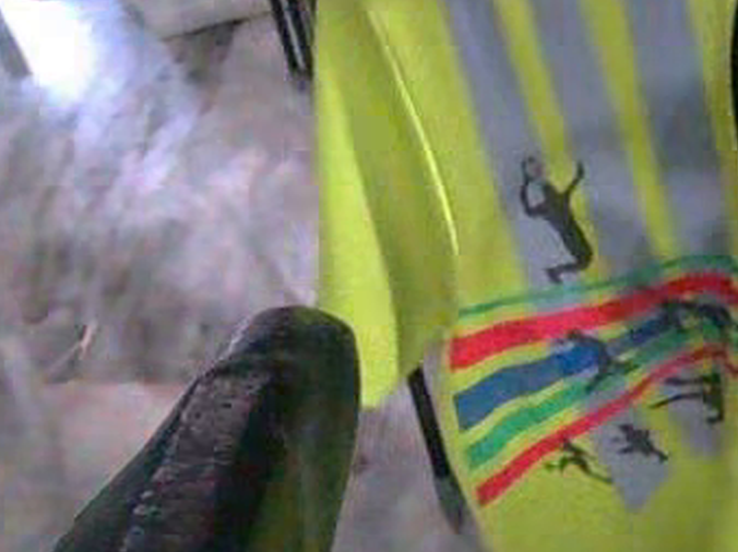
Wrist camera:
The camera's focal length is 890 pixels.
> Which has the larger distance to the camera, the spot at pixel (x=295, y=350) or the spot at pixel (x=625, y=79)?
the spot at pixel (x=625, y=79)
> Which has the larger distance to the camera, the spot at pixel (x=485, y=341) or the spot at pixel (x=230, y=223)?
the spot at pixel (x=230, y=223)
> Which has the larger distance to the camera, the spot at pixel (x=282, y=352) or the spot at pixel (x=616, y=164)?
the spot at pixel (x=616, y=164)
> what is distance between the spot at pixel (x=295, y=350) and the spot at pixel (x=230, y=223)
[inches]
44.8 inches
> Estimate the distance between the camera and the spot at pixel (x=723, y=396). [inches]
11.7 inches
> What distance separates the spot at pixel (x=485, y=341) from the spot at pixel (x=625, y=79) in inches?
4.5 inches
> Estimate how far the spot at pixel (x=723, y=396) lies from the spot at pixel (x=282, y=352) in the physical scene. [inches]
10.0 inches
